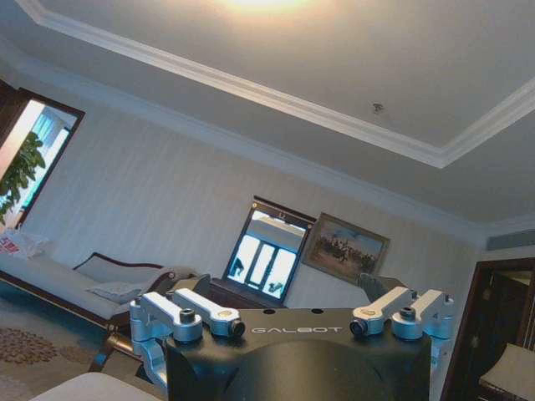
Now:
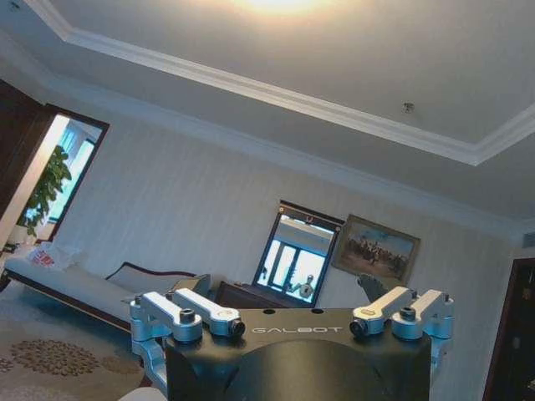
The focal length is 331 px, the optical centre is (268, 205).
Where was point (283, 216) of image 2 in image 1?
[256, 212]
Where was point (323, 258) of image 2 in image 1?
[293, 255]
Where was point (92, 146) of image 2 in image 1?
[66, 134]
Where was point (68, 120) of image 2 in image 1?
[43, 107]
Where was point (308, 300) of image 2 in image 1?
[277, 296]
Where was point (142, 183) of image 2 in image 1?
[116, 173]
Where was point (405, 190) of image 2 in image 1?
[377, 190]
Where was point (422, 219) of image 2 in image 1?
[392, 220]
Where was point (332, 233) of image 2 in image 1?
[303, 230]
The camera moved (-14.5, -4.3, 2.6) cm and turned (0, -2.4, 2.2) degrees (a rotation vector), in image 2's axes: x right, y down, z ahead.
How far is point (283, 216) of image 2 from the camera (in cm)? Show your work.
Same point in image 1: (256, 212)
Lens distortion: small
Corrected for the turn = (256, 212) rotated by (0, 2.4, -2.2) degrees = (270, 212)
Disparity in x = 270 - 283 = -13 px
Pixels from centre = 270 - 268 = 2 px
Depth = (focal length × move right - pixels from centre × move ahead) / disparity = (331 × (-14.5) - 2 × 2.6) / (-13) = (-4799.5 - 5.2) / (-13) = -4804.7 / (-13) = 369.6 cm
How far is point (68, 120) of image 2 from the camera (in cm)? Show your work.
Same point in image 1: (43, 107)
Lens distortion: small
Corrected for the turn = (43, 107) rotated by (0, 2.4, -2.2) degrees = (59, 118)
Disparity in x = 59 - 68 = -9 px, too small to triangulate
Estimated depth ≈ 427.7 cm
